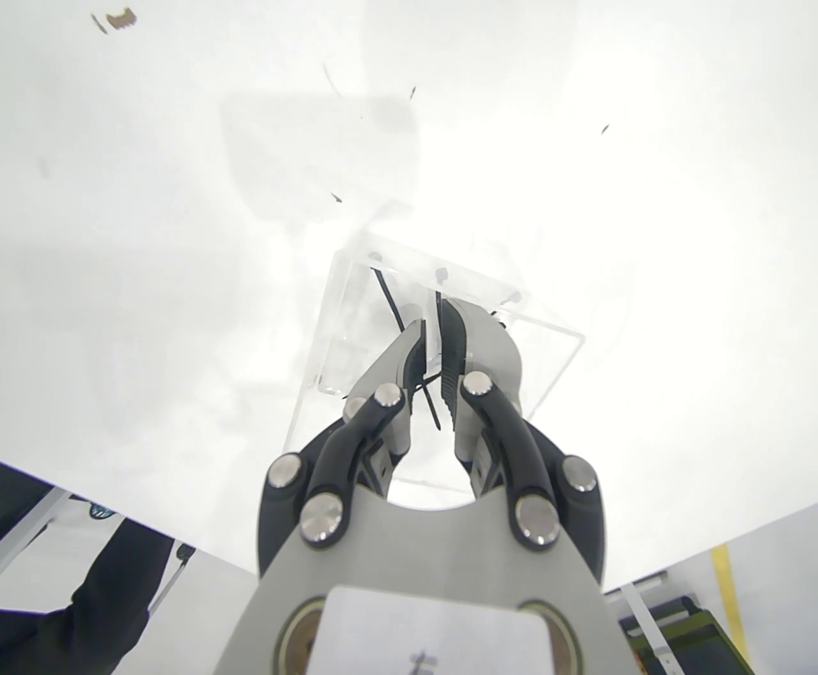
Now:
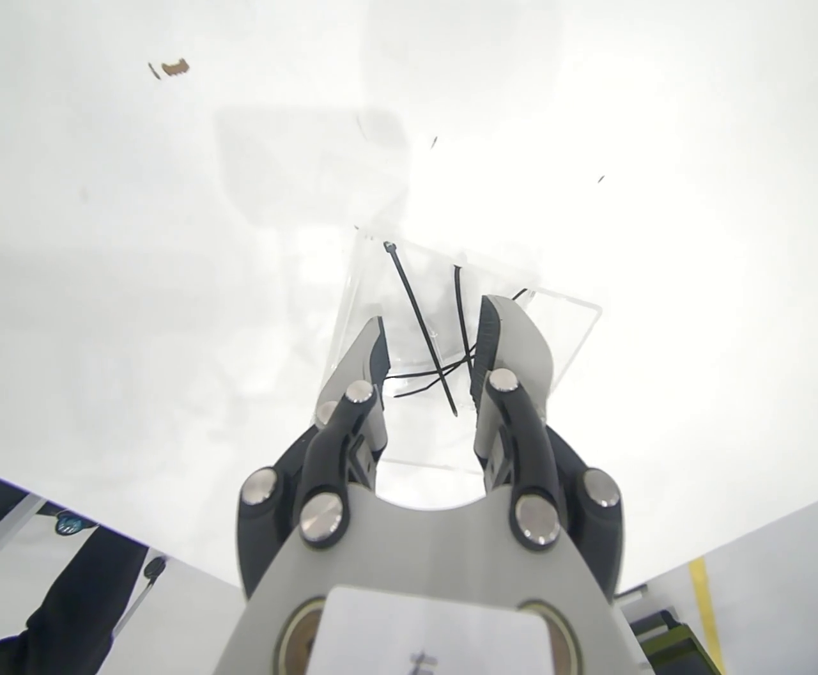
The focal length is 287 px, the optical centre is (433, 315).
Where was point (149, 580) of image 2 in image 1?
[182, 561]
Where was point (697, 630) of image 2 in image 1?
[719, 616]
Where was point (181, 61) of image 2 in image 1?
[127, 11]
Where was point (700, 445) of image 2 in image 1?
[723, 429]
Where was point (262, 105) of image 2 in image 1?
[219, 56]
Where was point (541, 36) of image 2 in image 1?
out of view
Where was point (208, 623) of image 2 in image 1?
[237, 601]
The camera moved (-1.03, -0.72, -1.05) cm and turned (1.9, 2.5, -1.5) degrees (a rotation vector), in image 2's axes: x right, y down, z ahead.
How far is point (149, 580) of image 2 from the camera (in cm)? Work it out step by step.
In image 1: (182, 561)
Lens distortion: small
Corrected for the turn = (182, 561) rotated by (-1.9, -2.5, 1.5) degrees = (144, 582)
Shift in x = 144 - 149 = -5 px, too small to triangulate
Depth by eye: about 113.3 cm
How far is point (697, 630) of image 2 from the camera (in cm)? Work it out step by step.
In image 1: (719, 616)
Lens distortion: small
Corrected for the turn = (719, 616) rotated by (-1.9, -2.5, 1.5) degrees = (697, 631)
Shift in y = 631 - 630 = 1 px, too small to triangulate
Depth by eye: about 210.7 cm
